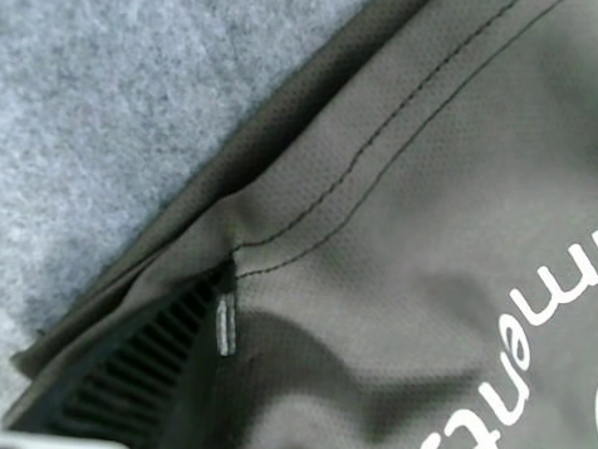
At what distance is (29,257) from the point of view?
11.6 cm

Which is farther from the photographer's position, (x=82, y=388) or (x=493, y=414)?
(x=493, y=414)

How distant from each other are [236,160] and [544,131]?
7.7cm

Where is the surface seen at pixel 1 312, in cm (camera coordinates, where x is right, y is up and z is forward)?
(-6.3, -1.9, 11.8)

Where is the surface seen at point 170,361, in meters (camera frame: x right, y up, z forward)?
(-0.022, -0.023, 0.096)

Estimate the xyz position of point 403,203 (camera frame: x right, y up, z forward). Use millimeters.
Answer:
(24, 5, 136)

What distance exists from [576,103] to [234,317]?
98 millimetres

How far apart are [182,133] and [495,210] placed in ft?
0.26

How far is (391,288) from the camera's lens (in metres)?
0.14

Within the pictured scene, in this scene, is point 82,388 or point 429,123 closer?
point 82,388

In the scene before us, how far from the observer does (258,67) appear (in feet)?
0.39

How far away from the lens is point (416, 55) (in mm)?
130

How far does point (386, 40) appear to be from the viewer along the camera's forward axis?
12.7 cm

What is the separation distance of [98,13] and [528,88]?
100 millimetres

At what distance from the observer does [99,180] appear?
11.5 centimetres

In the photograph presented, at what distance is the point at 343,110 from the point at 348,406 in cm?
7.1

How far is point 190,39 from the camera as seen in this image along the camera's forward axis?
112 millimetres

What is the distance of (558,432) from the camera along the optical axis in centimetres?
17.4

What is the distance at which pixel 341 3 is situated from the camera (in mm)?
120

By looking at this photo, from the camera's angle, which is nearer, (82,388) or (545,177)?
(82,388)

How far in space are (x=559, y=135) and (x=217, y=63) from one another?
3.45 inches
